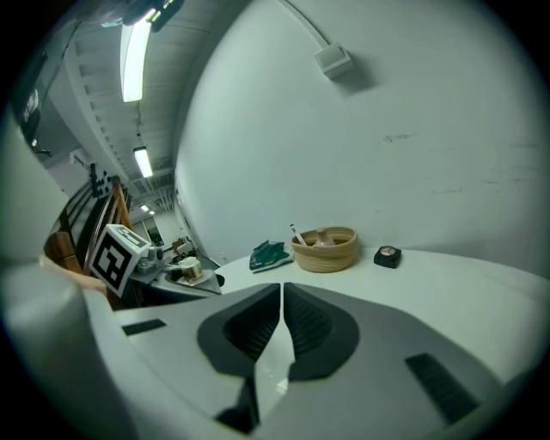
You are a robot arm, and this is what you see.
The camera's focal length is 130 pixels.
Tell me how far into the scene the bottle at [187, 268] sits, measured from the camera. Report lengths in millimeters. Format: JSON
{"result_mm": 160}
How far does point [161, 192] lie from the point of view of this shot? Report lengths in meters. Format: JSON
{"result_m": 3.048}
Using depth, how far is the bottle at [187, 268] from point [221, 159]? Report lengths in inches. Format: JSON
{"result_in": 33.2}
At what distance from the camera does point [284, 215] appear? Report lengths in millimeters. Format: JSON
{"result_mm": 589}
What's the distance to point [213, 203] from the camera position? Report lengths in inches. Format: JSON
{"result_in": 46.6}
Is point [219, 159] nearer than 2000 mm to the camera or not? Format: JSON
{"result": true}
